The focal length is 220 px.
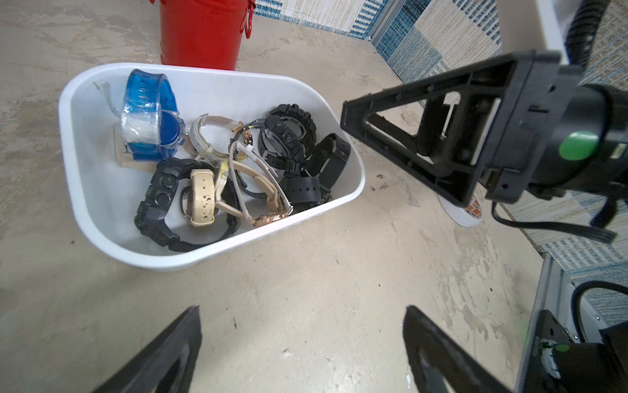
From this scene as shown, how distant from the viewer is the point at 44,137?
0.596 feet

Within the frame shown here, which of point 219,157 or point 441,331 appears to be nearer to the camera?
point 441,331

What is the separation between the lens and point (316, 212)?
0.183 metres

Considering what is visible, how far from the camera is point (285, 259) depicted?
22.2 centimetres

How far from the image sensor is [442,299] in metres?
0.293

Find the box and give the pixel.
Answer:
(99, 163)

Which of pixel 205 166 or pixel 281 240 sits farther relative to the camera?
pixel 281 240

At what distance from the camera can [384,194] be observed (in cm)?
34.4

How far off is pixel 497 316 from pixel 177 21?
55.2 cm

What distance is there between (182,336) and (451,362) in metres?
0.089

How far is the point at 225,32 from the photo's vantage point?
0.242m

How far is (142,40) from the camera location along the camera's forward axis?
0.280m

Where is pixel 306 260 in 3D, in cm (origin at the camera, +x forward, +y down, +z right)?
(23.2, 6.9, 0.3)

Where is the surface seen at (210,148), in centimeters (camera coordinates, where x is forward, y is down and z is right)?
(20.6, -3.7, -8.7)

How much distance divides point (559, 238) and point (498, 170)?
0.616 meters

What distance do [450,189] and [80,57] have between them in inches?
14.25

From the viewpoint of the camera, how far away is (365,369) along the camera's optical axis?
0.206 metres

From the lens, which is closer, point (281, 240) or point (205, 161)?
point (205, 161)
